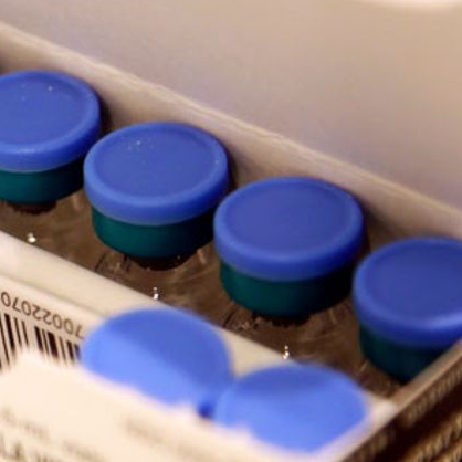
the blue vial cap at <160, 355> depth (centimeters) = 28
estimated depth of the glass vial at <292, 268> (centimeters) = 28
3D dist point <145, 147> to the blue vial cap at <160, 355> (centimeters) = 3
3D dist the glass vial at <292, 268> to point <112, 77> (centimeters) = 4
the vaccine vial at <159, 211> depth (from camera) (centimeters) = 29
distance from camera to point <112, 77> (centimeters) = 31
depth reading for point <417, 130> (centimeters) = 28
